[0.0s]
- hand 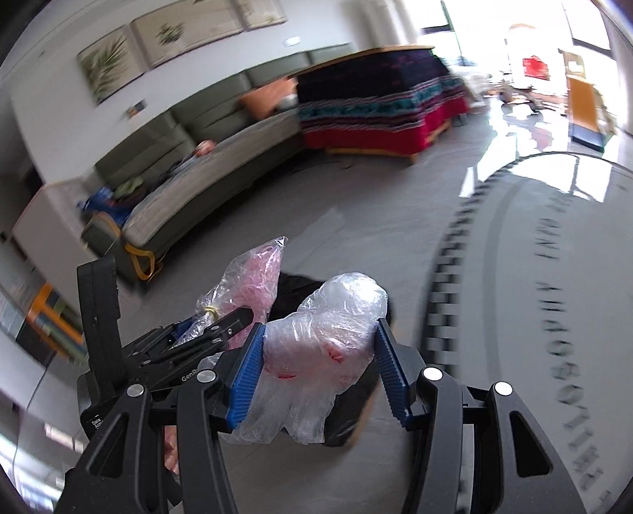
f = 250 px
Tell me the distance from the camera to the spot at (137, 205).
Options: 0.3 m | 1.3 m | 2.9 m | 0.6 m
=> 1.3 m
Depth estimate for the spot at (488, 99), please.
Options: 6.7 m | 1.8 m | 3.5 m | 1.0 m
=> 1.8 m
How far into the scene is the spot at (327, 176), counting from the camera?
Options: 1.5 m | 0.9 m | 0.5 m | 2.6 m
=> 1.5 m
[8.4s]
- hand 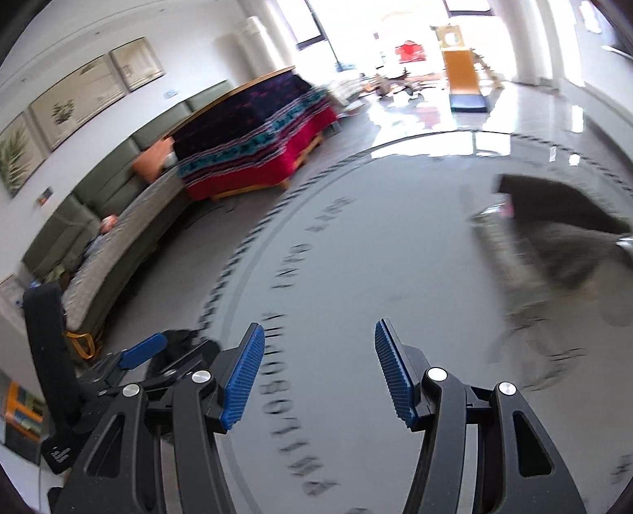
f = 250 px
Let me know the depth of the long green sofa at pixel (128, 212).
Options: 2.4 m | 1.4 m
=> 1.4 m
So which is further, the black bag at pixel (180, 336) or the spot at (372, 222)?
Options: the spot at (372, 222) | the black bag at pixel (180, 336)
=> the black bag at pixel (180, 336)
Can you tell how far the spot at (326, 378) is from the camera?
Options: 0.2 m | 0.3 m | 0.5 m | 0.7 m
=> 0.2 m
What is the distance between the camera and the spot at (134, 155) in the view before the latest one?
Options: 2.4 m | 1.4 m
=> 1.4 m
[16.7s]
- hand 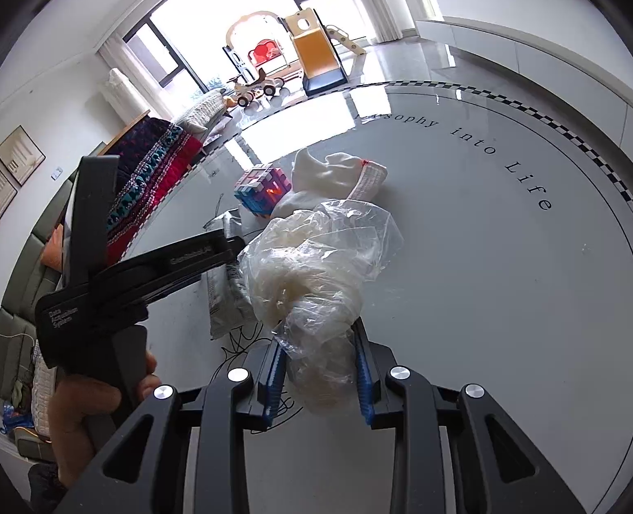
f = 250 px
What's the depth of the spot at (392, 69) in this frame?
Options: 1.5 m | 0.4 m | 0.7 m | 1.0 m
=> 1.5 m
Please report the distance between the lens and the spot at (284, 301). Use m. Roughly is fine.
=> 0.1 m
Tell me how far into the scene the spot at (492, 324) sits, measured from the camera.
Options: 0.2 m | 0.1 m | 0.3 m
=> 0.1 m
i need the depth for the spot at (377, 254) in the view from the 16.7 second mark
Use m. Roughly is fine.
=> 0.1 m
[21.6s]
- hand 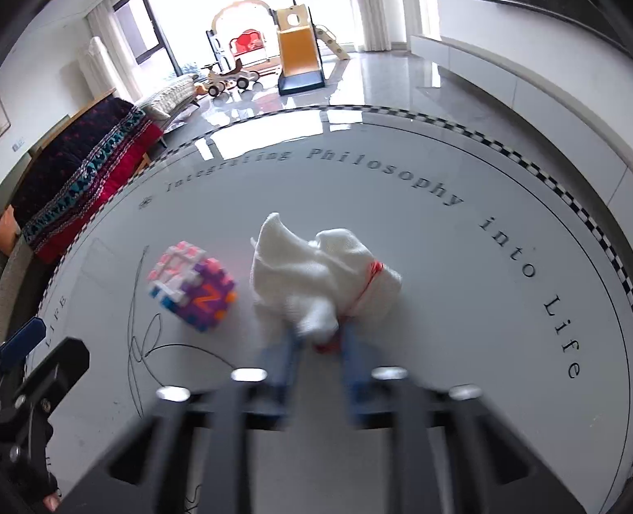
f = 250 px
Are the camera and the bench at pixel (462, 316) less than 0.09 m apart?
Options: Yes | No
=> No
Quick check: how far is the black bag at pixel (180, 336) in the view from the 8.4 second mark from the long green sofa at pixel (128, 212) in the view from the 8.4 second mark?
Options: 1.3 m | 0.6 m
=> 1.3 m
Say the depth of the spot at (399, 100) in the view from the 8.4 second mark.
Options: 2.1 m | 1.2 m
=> 2.1 m
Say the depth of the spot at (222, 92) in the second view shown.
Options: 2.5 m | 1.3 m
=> 2.5 m
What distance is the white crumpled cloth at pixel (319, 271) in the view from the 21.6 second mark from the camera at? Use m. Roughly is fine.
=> 0.1 m
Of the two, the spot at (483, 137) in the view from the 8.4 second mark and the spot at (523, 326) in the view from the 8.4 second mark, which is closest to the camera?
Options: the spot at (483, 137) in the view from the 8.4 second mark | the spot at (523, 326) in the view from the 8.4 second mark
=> the spot at (523, 326) in the view from the 8.4 second mark
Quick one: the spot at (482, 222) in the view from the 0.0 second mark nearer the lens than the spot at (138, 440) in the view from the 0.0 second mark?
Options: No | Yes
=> No
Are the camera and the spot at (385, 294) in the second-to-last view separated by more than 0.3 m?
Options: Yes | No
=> No
